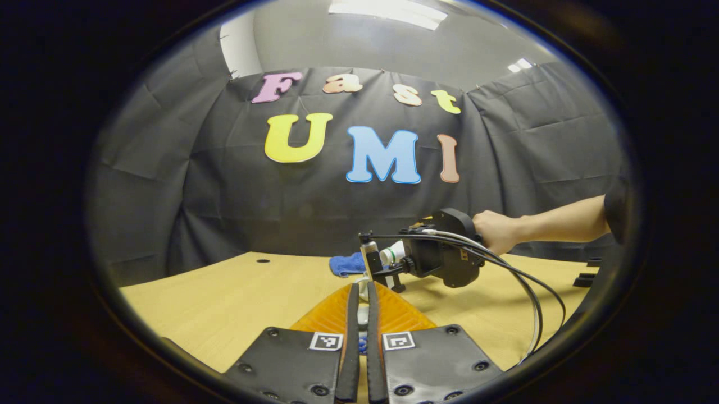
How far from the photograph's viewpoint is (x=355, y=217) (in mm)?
816

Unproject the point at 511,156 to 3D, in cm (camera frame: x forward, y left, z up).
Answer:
(77.0, -88.7, 33.3)

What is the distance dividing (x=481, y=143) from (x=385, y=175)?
0.72 meters

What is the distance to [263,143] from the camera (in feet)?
2.44

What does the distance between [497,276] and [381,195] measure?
0.62 metres

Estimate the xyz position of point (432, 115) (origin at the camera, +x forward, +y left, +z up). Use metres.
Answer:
(0.928, -0.427, 0.633)

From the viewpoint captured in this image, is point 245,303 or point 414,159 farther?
point 414,159

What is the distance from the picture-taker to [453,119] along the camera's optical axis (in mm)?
949

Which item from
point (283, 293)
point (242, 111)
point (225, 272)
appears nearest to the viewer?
point (283, 293)

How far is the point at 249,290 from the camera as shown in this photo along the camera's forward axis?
0.34 metres

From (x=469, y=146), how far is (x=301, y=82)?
1154 mm

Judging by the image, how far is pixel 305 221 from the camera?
0.79 meters

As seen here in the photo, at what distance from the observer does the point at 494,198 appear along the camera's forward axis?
2.870 feet

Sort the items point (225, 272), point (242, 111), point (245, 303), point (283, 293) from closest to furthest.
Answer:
point (245, 303)
point (283, 293)
point (225, 272)
point (242, 111)

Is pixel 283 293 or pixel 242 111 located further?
pixel 242 111

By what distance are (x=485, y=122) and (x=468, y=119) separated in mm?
130

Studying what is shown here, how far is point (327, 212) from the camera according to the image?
2.621 feet

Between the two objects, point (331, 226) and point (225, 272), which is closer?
point (225, 272)

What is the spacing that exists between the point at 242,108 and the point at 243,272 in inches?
38.51

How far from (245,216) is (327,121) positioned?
2.214 feet

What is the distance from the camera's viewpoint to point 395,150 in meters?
0.85

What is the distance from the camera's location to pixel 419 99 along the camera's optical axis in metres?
0.94

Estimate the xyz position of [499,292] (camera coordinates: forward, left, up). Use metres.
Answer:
(0.301, -0.338, -0.245)
